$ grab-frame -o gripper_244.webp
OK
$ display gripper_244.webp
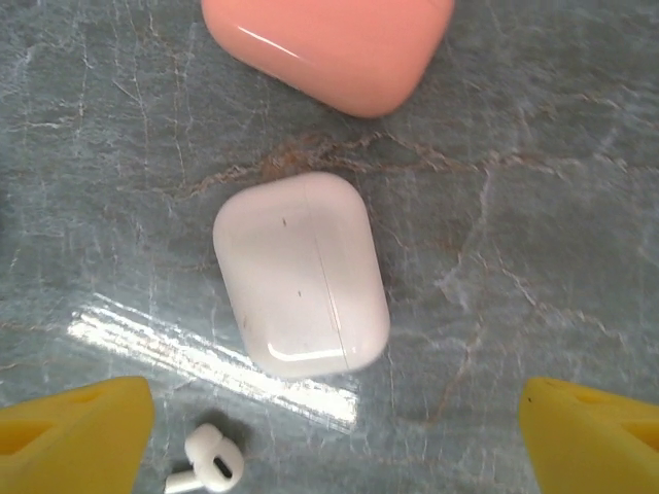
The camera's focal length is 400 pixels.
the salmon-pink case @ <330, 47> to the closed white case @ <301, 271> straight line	0.06 m
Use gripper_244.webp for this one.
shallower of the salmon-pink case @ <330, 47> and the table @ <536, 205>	the salmon-pink case
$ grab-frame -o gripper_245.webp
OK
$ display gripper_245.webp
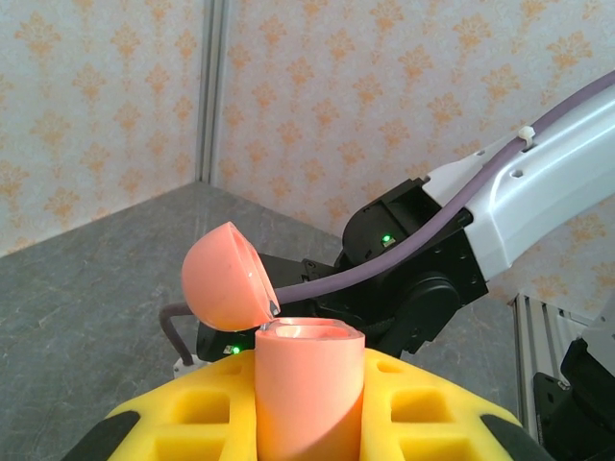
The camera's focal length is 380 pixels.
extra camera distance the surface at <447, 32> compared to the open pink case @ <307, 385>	0.55 m
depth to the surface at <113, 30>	0.59 m
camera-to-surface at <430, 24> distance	0.62 m
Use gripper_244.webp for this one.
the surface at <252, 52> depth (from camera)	0.10 m
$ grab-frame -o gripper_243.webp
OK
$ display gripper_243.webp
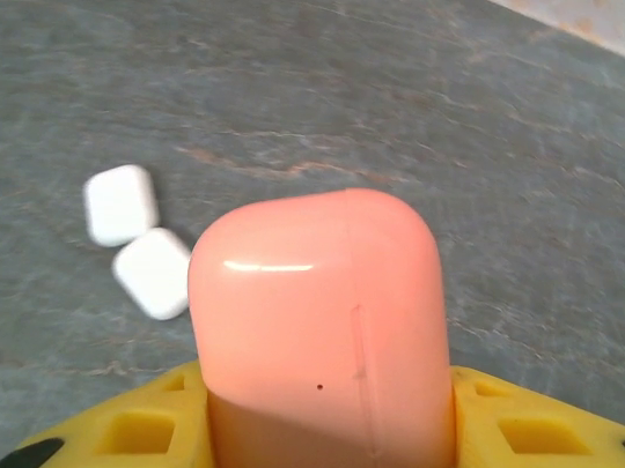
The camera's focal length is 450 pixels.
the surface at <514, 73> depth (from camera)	0.39 m
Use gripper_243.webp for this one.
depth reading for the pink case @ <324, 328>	0.07 m
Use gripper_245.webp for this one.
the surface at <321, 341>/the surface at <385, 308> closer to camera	the surface at <321, 341>
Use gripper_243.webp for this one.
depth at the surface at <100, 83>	0.39 m
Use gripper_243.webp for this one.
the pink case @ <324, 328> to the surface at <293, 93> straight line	0.34 m
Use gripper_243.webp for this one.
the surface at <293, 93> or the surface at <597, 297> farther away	the surface at <293, 93>
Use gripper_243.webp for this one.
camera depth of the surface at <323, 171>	0.35 m
